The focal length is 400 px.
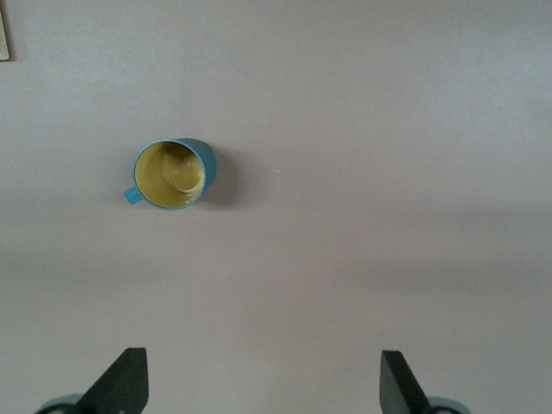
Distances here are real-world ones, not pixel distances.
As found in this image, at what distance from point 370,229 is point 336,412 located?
30.6 centimetres

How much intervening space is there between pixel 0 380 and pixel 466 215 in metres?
0.752

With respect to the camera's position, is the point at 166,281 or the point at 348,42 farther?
the point at 166,281

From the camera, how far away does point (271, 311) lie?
58.6cm

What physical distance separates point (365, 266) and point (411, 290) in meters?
0.078

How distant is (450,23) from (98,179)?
1.663 ft

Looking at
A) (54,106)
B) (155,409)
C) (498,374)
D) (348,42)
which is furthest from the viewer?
(155,409)

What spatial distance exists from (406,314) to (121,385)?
1.704 feet

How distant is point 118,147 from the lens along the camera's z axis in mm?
546

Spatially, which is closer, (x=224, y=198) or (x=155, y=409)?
(x=224, y=198)

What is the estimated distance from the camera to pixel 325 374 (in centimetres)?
60.4

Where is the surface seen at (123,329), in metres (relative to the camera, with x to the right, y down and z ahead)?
(-0.230, 0.186, 0.604)

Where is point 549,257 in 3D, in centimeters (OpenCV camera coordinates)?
(39.4, 7.3, 54.7)

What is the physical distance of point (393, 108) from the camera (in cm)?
51.6

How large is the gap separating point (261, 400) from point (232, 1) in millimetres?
575

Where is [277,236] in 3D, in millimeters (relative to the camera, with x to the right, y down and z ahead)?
(2, 41, 561)

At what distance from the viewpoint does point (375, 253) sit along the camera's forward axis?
559mm

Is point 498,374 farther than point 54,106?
Yes

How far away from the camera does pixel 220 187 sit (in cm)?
55.1

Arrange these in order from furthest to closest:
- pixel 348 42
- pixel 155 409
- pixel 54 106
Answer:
pixel 155 409 → pixel 54 106 → pixel 348 42

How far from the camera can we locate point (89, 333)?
1.997ft

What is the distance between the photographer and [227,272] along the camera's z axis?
576mm

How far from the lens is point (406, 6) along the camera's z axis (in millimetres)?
489
